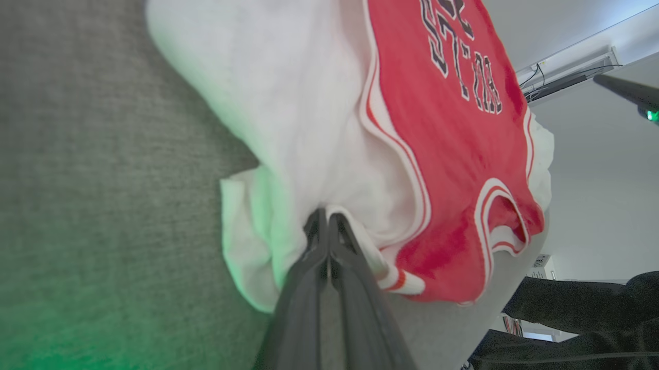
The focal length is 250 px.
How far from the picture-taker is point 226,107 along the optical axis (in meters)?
0.073

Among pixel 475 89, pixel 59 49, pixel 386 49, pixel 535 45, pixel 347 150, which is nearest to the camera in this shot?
pixel 59 49

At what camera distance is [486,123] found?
0.218 metres

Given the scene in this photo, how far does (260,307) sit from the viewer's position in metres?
0.075

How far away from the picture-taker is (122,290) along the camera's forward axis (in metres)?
0.060

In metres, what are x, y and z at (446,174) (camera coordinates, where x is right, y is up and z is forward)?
(0.071, 0.002, 0.151)

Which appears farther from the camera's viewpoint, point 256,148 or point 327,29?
point 327,29

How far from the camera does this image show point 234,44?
0.076m

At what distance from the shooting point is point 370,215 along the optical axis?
0.109 meters

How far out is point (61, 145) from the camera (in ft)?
0.187

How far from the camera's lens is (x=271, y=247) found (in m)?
0.077

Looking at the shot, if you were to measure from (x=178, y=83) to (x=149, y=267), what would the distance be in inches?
2.00

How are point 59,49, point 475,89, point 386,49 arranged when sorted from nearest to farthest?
point 59,49
point 386,49
point 475,89

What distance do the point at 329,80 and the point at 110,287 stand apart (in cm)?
9.6

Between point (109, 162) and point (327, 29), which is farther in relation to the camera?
point (327, 29)

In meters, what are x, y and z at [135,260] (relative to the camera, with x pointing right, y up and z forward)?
(-0.049, -0.021, 0.063)

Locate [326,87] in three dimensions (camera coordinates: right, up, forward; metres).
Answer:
(0.000, 0.037, 0.102)

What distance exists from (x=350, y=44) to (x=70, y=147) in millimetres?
110

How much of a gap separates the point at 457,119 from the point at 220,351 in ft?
0.602

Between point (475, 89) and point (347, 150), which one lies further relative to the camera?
point (475, 89)

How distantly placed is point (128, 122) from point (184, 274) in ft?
0.144

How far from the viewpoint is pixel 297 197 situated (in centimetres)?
8.3

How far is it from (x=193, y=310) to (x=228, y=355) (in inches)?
0.72
